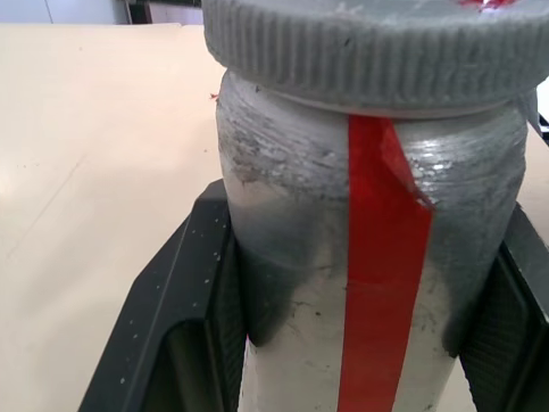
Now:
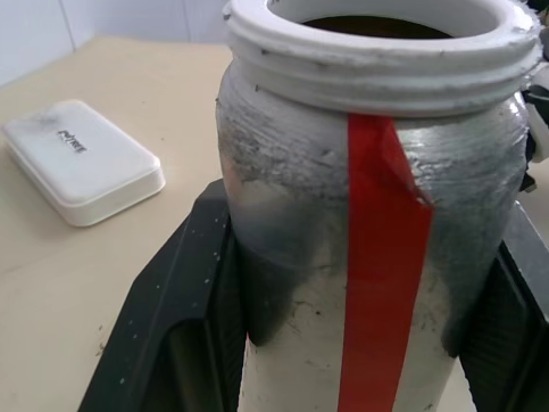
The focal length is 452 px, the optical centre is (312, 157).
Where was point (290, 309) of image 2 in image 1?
on the gripper
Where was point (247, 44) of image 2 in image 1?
moved
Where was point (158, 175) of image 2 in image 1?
out of view
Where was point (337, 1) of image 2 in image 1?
moved
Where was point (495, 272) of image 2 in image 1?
on the gripper
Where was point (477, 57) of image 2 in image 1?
moved
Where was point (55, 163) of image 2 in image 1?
out of view
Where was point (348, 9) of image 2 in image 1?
moved
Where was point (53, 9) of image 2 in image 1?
out of view
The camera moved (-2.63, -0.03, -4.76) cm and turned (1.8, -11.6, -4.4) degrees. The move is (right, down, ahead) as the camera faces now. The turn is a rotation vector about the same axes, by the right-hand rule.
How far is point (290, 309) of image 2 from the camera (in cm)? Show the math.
Same point in image 1: it moves with the camera, so can't triangulate
Depth by eye ≈ 6.5 cm
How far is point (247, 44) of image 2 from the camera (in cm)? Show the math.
Same point in image 1: it moved, so can't triangulate
Depth by eye ≈ 5.7 cm
